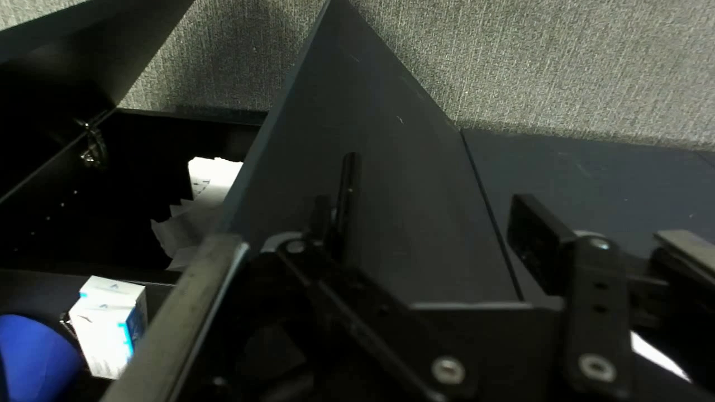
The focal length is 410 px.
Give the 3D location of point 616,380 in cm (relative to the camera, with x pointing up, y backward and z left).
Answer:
(-3.1, -7.0, -4.4)

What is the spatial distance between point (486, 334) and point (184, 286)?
7.4 cm

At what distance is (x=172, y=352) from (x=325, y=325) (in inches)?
1.30

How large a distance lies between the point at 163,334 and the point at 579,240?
120mm

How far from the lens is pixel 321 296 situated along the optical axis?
0.304 ft

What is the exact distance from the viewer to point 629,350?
0.266ft

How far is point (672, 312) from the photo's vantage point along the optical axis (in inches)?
4.41

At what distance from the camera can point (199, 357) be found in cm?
8.5

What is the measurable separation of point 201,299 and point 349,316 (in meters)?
0.04

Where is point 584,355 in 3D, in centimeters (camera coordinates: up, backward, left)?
(-2.9, -7.7, -4.2)

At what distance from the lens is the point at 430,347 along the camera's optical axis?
0.08 m

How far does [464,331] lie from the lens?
9.0 centimetres

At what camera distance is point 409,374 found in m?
0.07

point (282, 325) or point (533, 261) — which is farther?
point (533, 261)

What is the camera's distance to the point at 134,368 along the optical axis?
0.273ft

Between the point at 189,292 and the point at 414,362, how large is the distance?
5.9cm

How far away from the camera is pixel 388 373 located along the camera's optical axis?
0.07 m

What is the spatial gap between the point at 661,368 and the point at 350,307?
6.1 centimetres

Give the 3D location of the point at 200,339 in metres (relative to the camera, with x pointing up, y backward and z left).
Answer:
(-0.030, -0.088, 0.034)
